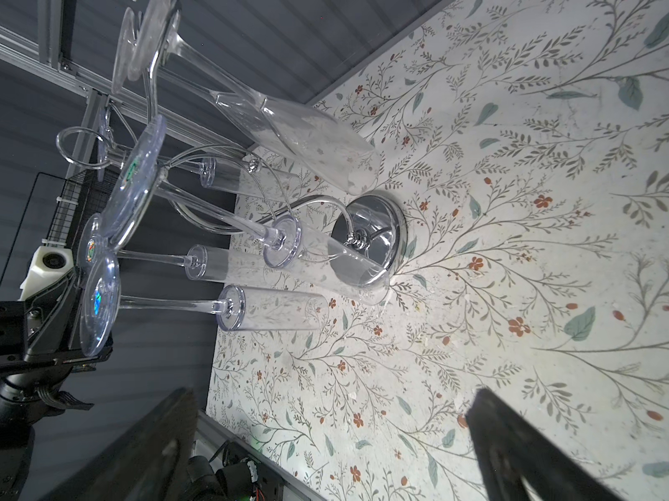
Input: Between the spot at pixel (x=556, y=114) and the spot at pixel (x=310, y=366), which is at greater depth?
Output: spot at pixel (x=310, y=366)
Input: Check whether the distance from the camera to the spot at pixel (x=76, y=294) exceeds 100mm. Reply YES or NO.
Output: YES
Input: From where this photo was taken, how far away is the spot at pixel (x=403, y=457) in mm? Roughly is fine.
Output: 355
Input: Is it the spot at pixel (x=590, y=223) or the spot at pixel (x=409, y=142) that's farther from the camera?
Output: spot at pixel (x=409, y=142)
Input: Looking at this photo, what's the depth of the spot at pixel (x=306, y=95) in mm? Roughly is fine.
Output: 699
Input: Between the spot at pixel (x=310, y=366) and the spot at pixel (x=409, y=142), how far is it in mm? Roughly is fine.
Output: 395
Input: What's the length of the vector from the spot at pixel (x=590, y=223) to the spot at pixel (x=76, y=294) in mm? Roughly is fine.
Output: 514
